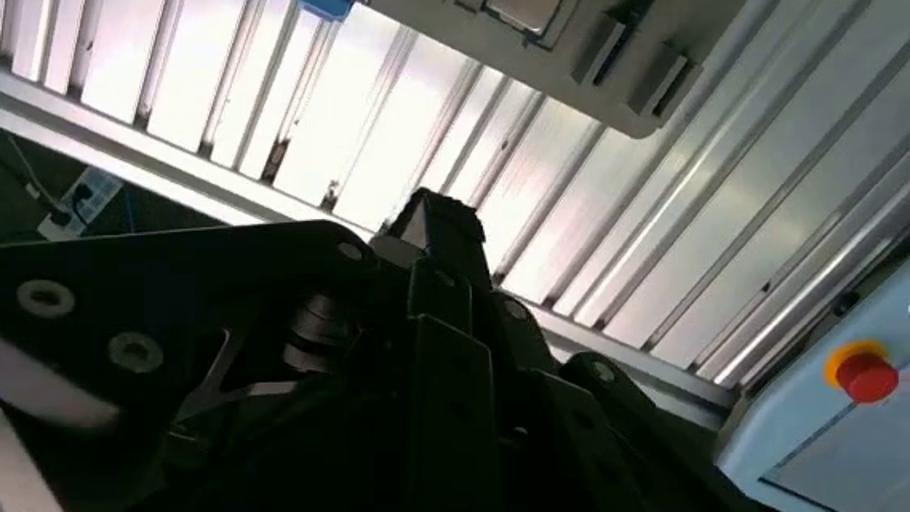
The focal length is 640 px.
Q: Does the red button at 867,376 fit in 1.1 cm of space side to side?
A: no
